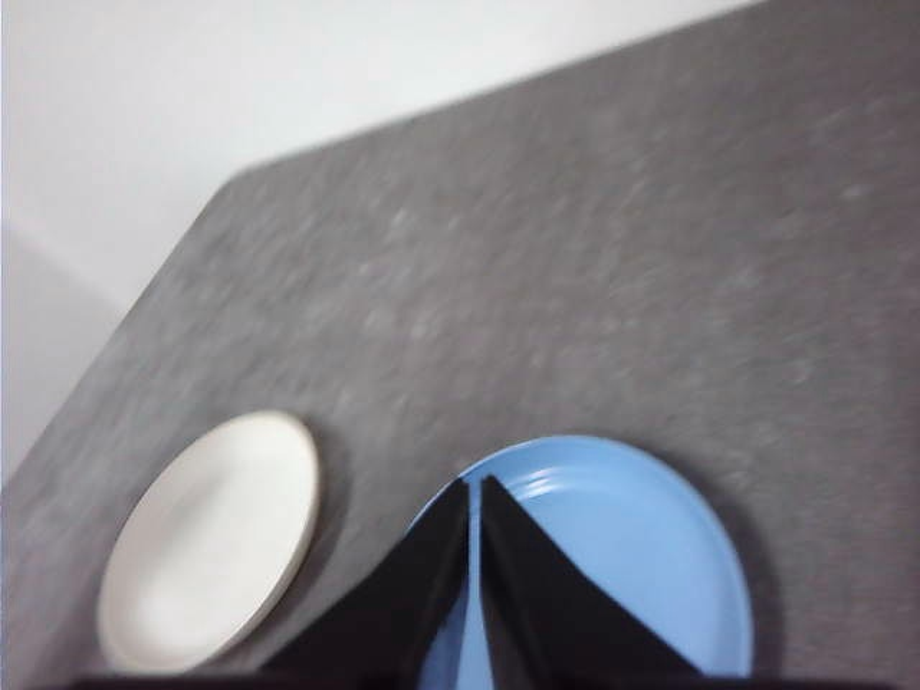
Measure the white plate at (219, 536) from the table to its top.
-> 2.0 centimetres
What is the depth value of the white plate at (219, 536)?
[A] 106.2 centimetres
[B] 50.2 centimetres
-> [B]
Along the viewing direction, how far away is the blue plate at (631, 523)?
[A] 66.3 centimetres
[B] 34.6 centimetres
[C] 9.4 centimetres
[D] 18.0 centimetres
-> [B]
